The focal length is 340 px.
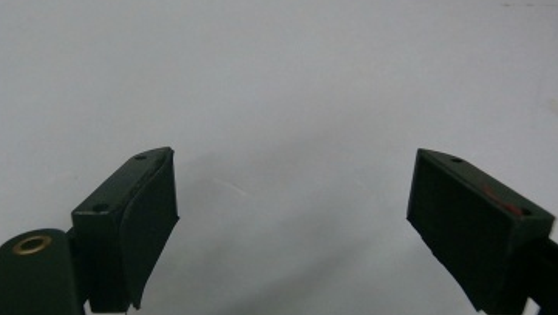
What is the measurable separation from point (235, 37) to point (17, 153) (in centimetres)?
11.0

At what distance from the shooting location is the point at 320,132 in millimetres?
149

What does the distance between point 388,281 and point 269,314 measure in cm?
4.5

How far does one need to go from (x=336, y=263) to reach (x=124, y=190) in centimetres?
8.3

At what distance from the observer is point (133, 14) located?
0.169 metres

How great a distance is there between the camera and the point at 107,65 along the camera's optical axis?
15.3 centimetres

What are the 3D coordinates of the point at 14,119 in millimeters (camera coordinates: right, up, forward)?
(-113, 16, 135)

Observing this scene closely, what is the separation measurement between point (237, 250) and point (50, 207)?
0.238 feet

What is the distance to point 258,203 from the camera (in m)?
0.131

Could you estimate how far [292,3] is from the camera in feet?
0.606

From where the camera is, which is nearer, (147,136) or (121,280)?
(121,280)

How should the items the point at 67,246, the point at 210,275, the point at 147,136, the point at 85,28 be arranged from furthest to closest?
1. the point at 85,28
2. the point at 147,136
3. the point at 210,275
4. the point at 67,246

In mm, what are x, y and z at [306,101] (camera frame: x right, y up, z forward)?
(13, 26, 156)

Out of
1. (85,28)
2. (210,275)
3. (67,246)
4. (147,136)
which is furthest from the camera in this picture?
(85,28)

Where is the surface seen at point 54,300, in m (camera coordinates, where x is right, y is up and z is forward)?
(-0.034, -0.022, 0.048)

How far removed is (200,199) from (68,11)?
127 millimetres

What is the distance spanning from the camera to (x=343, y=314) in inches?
4.60

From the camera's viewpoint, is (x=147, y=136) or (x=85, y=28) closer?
(x=147, y=136)

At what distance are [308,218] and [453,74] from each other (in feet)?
0.361

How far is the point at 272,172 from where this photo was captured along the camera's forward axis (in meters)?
0.138

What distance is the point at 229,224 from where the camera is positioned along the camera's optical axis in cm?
12.6

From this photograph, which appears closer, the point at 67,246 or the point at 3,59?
the point at 67,246

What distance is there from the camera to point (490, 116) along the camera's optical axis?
0.537 feet
